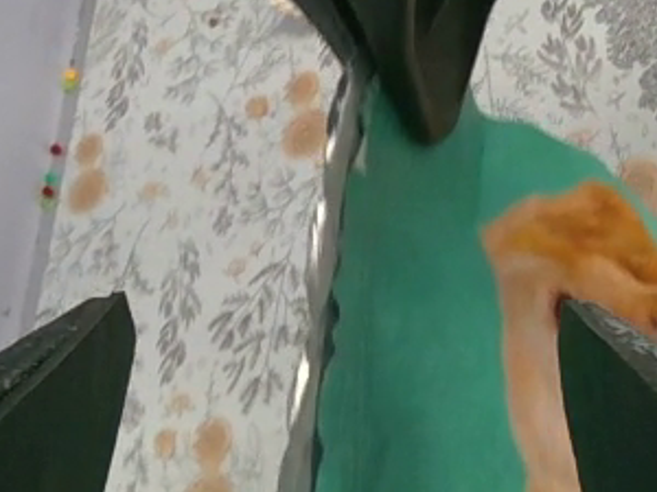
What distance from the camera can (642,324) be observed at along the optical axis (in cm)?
25.0

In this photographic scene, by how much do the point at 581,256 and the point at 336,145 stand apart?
0.097 m

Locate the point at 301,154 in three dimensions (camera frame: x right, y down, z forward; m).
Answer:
(-0.019, -0.066, 0.670)

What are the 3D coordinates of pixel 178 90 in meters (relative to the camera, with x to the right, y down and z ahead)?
(-0.120, -0.126, 0.759)

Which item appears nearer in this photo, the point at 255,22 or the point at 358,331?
the point at 358,331

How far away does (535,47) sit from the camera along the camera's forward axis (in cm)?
60.8

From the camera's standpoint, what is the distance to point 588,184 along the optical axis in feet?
0.842

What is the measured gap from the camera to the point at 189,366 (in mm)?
647

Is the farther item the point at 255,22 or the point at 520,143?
the point at 255,22

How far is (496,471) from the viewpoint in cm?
20.0

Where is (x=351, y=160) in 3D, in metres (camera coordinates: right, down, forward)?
(0.004, -0.016, 0.177)

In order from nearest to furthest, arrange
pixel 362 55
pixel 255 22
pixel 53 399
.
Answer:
pixel 53 399 < pixel 362 55 < pixel 255 22

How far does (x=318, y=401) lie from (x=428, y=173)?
64mm

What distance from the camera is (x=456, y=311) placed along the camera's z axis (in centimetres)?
20.6

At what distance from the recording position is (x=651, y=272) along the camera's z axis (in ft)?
0.843

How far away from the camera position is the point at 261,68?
72.3 cm

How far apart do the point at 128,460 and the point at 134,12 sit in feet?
1.305

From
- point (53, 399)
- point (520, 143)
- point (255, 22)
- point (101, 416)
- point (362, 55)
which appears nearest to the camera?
point (53, 399)

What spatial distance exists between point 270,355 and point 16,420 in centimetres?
51.8

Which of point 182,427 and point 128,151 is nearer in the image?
point 182,427

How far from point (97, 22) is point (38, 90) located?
8.2 cm

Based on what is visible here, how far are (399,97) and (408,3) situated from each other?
3.3cm

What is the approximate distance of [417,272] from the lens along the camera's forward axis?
19.9 centimetres
